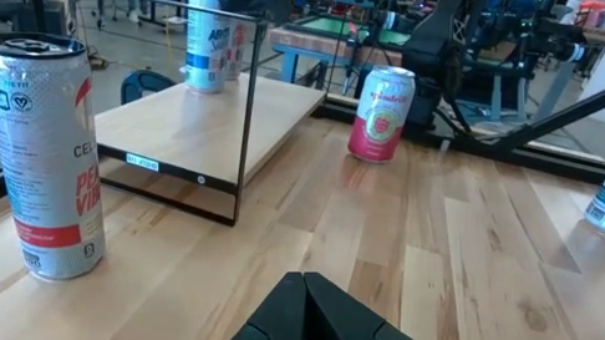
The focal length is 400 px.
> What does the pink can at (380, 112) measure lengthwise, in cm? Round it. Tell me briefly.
I'd say 12 cm.
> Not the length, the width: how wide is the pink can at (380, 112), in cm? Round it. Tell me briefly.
Something like 7 cm.
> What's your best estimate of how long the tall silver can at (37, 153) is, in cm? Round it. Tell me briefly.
That's around 16 cm.
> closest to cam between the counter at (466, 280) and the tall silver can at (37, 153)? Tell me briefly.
The tall silver can is closer to the camera.
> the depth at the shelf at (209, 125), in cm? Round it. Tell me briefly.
I'd estimate 48 cm.
